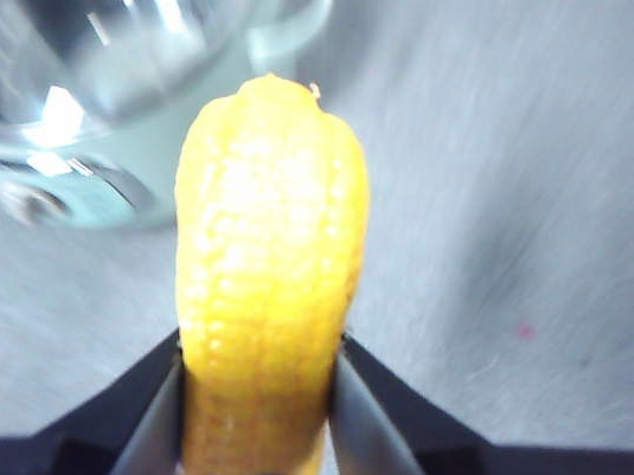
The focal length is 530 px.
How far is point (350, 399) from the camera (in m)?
0.107
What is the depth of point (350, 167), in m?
0.102
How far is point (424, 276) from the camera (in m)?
0.346
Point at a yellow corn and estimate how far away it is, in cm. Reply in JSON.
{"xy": [271, 180], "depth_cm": 9.9}
